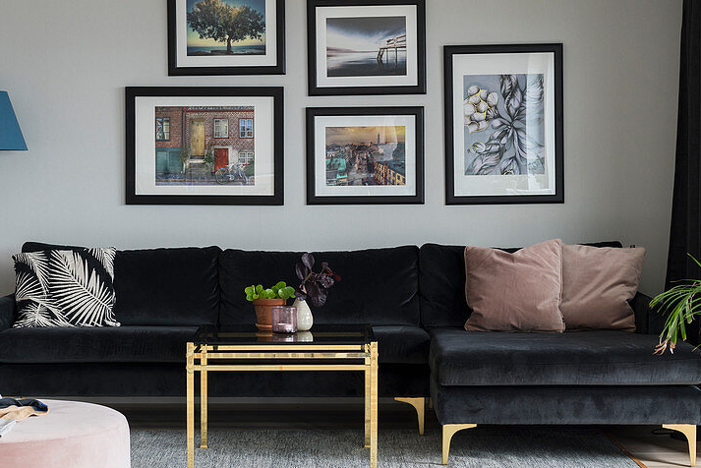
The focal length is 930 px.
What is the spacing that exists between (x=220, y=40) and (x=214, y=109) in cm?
39

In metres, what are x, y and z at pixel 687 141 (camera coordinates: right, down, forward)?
(1.78, -0.49, 5.06)

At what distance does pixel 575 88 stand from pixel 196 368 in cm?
274

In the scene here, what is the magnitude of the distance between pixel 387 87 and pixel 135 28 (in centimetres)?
146

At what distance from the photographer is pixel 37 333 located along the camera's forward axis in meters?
4.46

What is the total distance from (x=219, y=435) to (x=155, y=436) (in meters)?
0.32

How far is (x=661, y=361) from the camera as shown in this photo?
13.4ft

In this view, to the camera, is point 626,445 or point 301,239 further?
point 301,239

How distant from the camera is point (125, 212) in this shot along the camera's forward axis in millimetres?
5264

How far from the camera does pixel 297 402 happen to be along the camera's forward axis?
529cm

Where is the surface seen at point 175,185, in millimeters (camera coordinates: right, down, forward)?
(-992, -276, 5241)

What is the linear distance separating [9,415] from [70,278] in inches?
55.6

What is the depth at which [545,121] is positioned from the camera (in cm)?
526

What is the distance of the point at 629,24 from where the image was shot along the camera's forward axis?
5280mm

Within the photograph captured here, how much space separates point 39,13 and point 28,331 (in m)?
1.88

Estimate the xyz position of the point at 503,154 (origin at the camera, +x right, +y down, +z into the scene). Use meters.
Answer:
(0.85, -0.44, 5.27)

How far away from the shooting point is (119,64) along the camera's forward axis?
17.1 ft

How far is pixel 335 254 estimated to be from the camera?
16.4 feet

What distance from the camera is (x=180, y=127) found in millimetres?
5220
